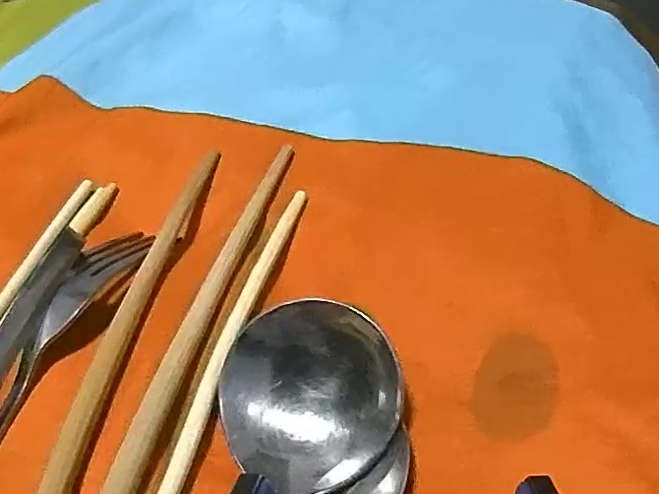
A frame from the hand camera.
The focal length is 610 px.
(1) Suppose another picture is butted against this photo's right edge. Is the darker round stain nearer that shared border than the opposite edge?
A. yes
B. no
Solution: A. yes
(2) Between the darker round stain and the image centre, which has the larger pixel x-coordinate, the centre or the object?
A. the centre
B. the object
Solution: B. the object
